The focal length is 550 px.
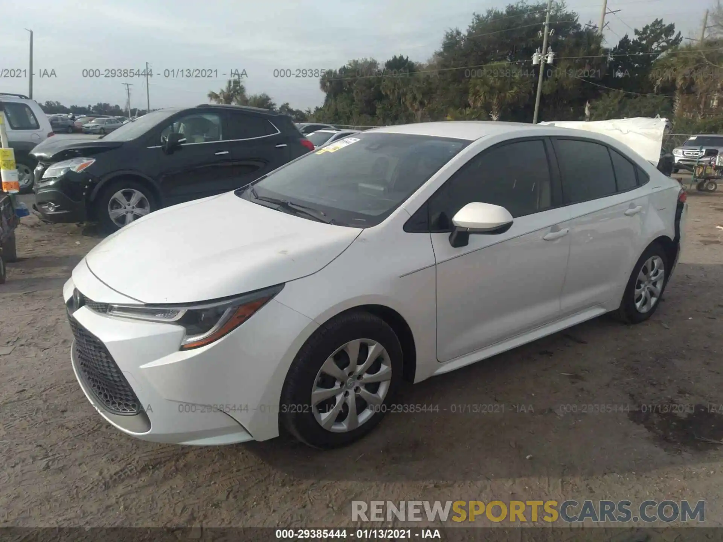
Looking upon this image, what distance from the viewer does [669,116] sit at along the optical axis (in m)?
35.3

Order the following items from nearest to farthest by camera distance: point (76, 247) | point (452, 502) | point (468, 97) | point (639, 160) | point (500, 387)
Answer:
point (452, 502), point (500, 387), point (639, 160), point (76, 247), point (468, 97)

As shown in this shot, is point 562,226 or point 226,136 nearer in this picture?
point 562,226

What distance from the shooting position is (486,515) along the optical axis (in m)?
2.49

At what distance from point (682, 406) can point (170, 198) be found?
620cm

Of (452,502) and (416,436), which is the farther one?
(416,436)

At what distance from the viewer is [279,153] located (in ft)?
26.2

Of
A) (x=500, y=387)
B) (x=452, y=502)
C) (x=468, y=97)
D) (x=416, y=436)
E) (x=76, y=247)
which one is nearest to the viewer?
(x=452, y=502)

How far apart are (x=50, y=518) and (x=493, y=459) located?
208cm

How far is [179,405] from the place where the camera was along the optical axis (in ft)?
7.72

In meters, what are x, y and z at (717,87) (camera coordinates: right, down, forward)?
(21.77, -11.20, 33.75)

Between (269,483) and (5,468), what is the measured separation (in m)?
1.30

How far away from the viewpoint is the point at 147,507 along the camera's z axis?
96.8 inches

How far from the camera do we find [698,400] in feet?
11.5

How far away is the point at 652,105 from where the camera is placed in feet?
120

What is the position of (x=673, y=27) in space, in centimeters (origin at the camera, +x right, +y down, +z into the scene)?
(2751, -2144, 4862)

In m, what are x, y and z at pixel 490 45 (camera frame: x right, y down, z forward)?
(10.35, -18.14, 44.44)

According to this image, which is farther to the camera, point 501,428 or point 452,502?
point 501,428

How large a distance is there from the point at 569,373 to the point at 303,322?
223 cm

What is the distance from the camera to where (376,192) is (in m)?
3.27

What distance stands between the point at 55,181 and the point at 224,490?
5569 mm

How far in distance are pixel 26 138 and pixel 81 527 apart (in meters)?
10.4

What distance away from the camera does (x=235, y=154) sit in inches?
301
